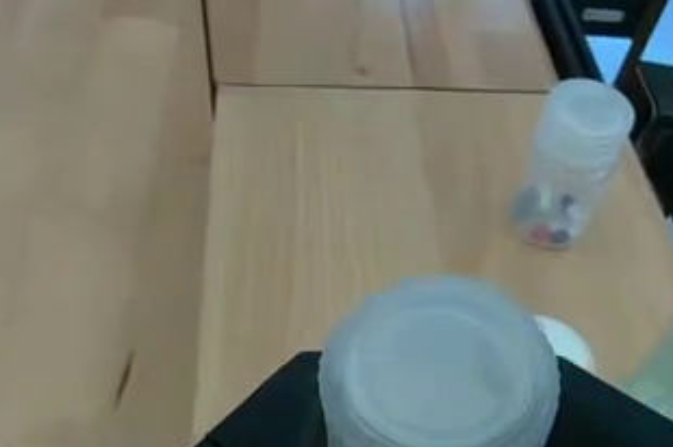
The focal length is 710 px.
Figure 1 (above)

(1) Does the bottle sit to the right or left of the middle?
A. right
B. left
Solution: A
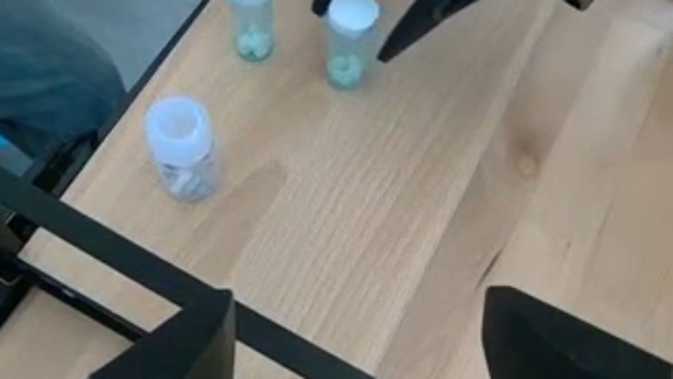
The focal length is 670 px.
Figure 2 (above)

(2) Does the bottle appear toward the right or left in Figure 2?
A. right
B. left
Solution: B
